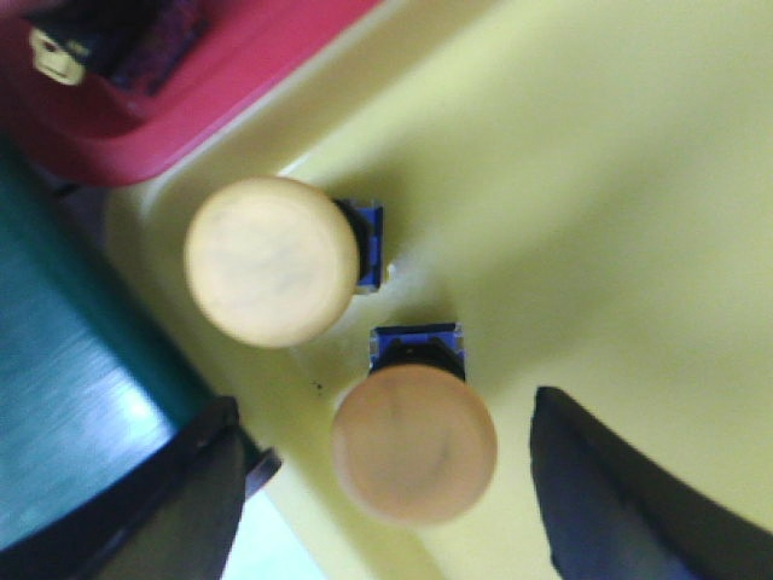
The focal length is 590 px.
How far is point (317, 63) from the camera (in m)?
0.172
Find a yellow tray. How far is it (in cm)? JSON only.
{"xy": [564, 156], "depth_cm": 19.9}
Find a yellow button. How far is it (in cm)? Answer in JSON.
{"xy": [272, 259], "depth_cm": 13.3}
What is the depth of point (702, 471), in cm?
20.4
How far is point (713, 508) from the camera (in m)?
0.075
